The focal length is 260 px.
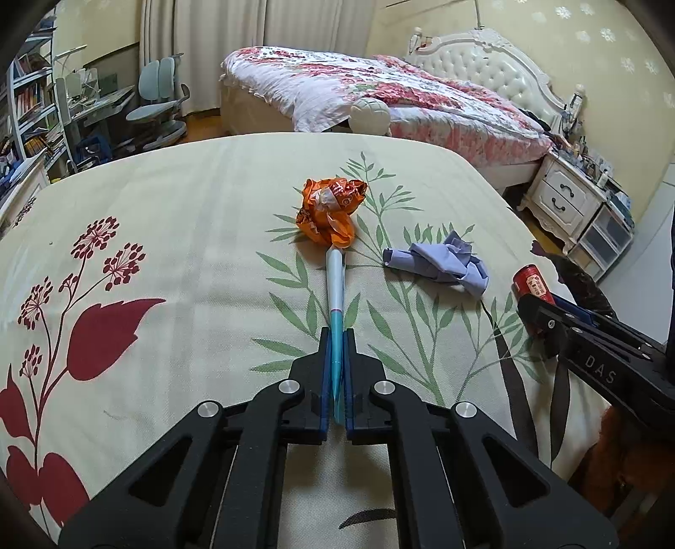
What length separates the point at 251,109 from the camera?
1.039 meters

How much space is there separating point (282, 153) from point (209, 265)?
0.161 meters

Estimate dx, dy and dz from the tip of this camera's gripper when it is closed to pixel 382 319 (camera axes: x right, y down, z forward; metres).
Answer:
(0.024, -0.009, 0.008)

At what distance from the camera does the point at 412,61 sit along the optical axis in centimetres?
206.3

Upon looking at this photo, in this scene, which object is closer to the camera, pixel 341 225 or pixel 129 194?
pixel 341 225

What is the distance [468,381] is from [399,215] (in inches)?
5.33

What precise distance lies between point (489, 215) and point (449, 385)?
0.635ft

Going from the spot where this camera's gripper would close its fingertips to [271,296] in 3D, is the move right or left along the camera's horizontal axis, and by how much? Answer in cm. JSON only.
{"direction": "left", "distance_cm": 3.6}

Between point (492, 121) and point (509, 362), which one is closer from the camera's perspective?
point (509, 362)

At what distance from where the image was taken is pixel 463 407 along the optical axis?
0.207 ft

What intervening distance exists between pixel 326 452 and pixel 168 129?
97.59 inches

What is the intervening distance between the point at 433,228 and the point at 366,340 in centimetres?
11.7

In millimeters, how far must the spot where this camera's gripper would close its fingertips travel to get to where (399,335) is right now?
33

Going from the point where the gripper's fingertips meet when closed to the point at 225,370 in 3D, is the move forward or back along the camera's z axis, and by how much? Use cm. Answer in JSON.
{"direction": "back", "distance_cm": 2.2}

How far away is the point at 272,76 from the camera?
0.733m

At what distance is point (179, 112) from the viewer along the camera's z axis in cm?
183.5

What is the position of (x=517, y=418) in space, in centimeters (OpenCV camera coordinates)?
(10.2, 8.3, 10.5)

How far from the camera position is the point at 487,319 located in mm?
148

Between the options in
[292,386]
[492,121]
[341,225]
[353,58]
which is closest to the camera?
[292,386]

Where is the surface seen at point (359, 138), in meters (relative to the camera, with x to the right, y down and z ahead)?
(0.027, -0.174, 0.304)

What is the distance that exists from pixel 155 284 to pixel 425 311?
6.48 inches

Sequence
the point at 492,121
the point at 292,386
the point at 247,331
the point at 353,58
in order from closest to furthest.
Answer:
the point at 292,386, the point at 247,331, the point at 492,121, the point at 353,58

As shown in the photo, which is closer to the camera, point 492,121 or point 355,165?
point 355,165

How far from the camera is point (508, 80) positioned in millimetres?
1364

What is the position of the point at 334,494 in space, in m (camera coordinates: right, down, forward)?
(-0.002, 0.092, 0.079)

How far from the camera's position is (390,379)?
11.7 cm

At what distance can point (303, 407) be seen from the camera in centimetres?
6.9
